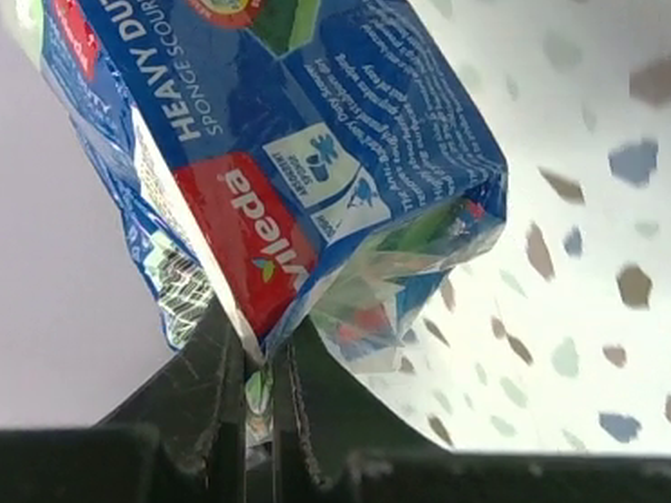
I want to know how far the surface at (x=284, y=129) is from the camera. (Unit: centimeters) 12.2 centimeters.
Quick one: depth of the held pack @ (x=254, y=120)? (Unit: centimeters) 12.1 centimeters.
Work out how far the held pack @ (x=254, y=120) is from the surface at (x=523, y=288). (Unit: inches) 7.1 inches.
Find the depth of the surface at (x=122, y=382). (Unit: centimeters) 86.3 centimeters.
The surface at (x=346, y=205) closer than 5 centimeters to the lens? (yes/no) No.
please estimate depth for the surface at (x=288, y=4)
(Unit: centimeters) 13.1 centimeters.
